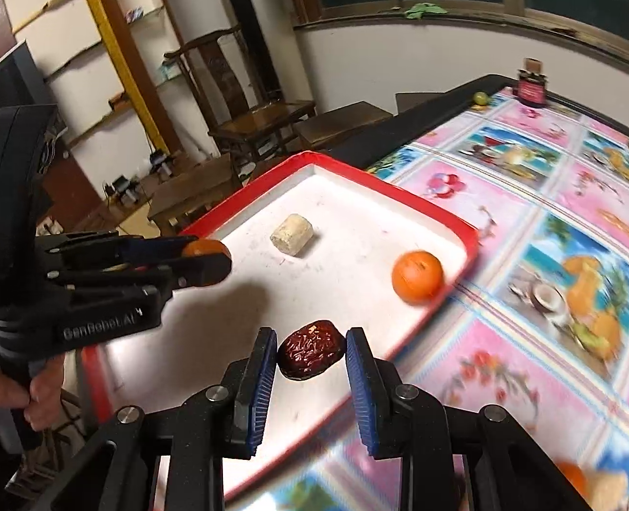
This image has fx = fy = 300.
**Question:** What is the Euclidean distance between the spot at pixel (476, 349) and the spot at pixel (364, 209)? In mm, please.
**Answer:** 159

**Question:** From the camera, how far is the spot at pixel (353, 409)? In mm, please.
**Answer:** 167

**Question:** Looking at this photo, what's the depth of the spot at pixel (102, 217)? In mm, please.
**Answer:** 1474

